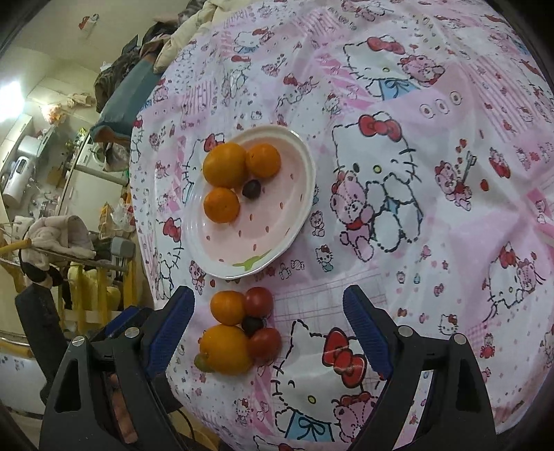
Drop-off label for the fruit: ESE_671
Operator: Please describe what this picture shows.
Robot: A gripper is held above a table with a cartoon-patterned cloth, where a shallow dish holds some round fruit and more fruit lies beside it.
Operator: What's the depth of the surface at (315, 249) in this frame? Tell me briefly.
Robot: About 19.4 centimeters from the camera.
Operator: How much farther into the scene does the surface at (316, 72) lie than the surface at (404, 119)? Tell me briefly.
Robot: 8.4 centimeters behind.
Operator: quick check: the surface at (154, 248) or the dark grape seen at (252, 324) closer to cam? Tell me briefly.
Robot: The dark grape seen at (252, 324) is closer.
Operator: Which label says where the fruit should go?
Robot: The fruit should go to ESE_671.
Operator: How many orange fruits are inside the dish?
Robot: There are three orange fruits in the dish.
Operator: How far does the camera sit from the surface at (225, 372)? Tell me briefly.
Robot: I'd say 18.7 centimeters.
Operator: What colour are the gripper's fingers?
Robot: Black
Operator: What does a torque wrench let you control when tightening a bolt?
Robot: It lets you control how much turning force is applied to the bolt.
